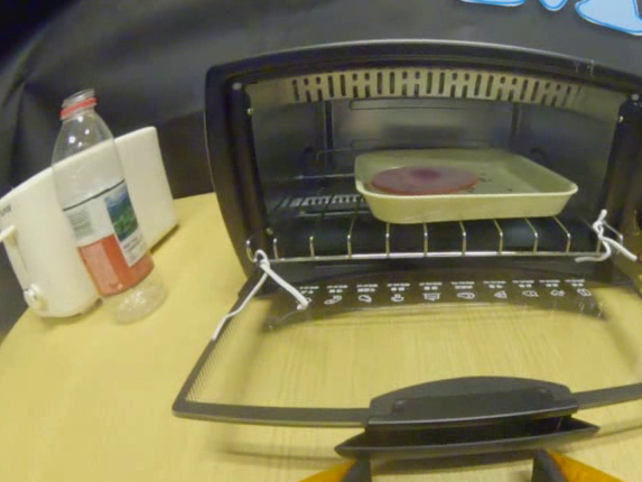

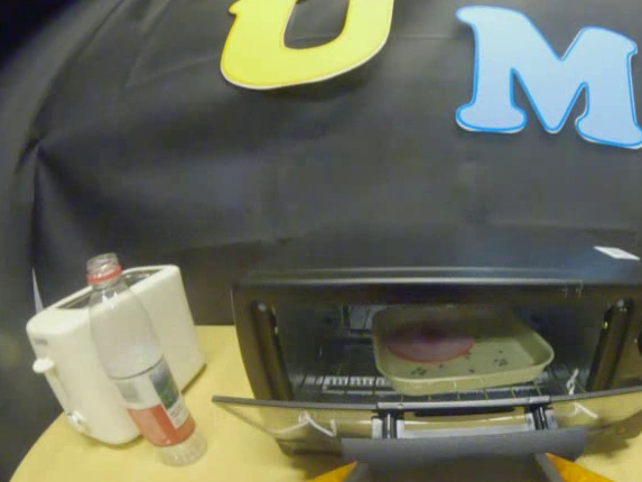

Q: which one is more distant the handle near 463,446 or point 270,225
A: point 270,225
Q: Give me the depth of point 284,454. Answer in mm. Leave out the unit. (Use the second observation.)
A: 297
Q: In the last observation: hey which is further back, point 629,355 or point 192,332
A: point 192,332
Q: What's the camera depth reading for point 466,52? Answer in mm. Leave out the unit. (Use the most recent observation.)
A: 495
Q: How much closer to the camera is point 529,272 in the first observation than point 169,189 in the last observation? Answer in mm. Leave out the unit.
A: 389
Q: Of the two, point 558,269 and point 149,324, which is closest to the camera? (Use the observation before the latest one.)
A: point 558,269
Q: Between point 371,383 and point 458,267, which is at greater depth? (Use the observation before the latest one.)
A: point 458,267
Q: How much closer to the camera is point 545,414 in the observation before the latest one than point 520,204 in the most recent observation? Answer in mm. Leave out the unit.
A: 385
